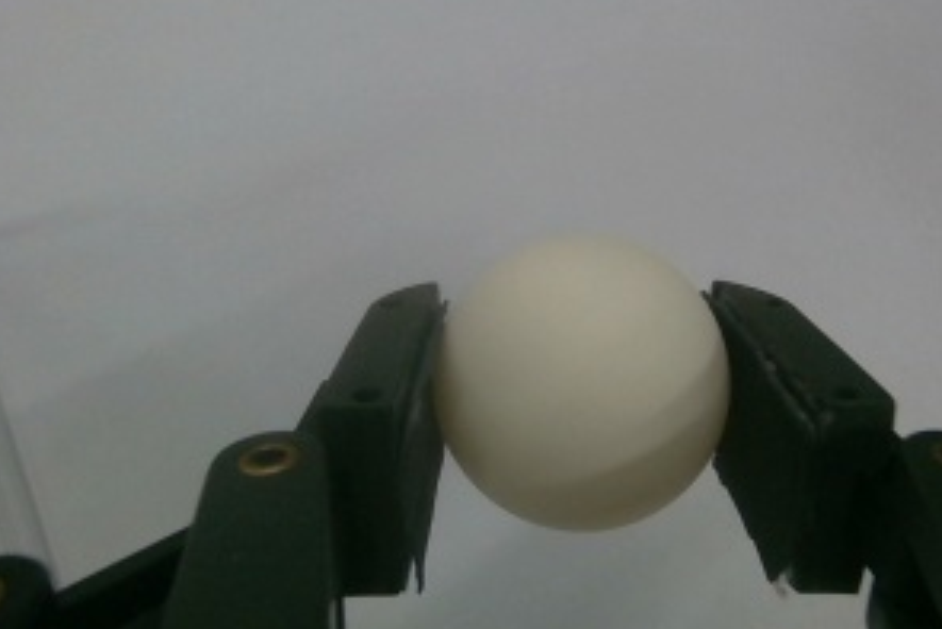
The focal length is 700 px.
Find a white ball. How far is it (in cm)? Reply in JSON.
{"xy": [579, 384], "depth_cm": 7.0}
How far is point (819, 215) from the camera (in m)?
0.271
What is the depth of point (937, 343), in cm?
24.7
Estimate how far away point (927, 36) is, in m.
0.354
